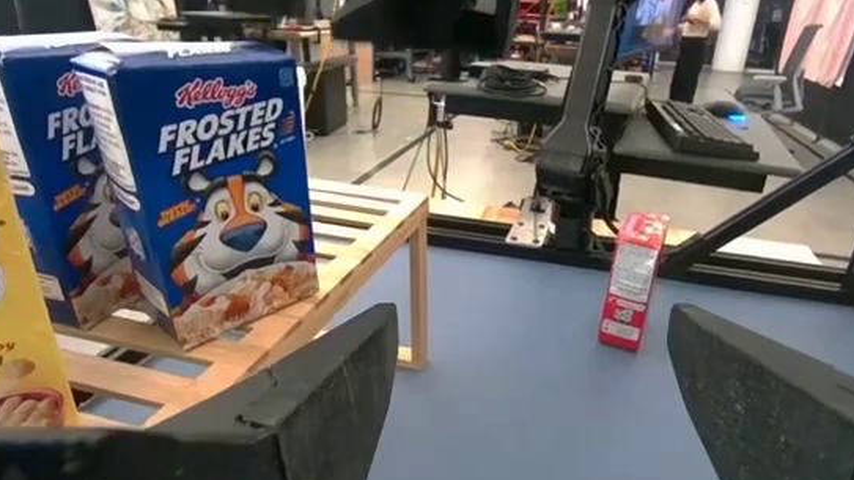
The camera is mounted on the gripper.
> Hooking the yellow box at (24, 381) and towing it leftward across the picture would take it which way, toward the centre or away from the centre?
away from the centre
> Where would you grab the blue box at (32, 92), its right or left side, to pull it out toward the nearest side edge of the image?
left
